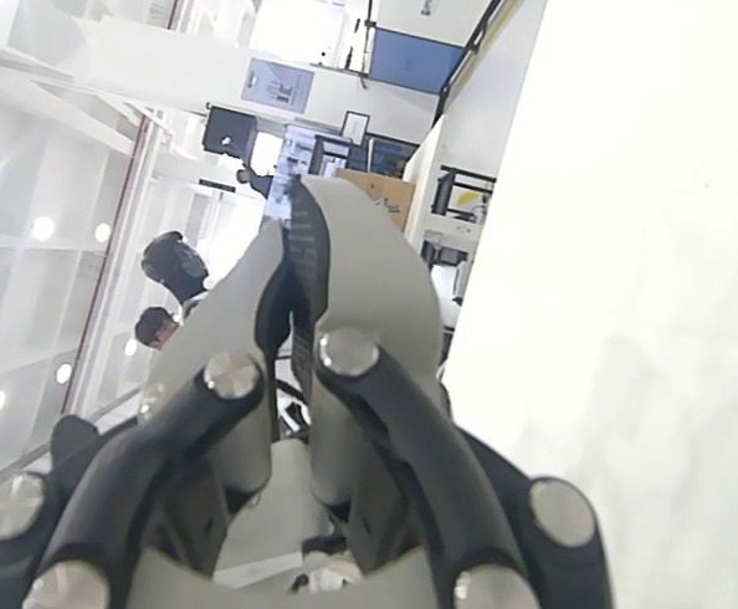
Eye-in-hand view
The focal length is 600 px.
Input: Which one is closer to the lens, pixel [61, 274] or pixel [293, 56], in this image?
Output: Pixel [61, 274] is in front.
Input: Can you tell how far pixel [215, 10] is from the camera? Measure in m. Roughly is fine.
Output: About 5.1 m from the camera.
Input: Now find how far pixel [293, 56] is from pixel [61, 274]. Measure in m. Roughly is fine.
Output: Looks like 3.0 m.
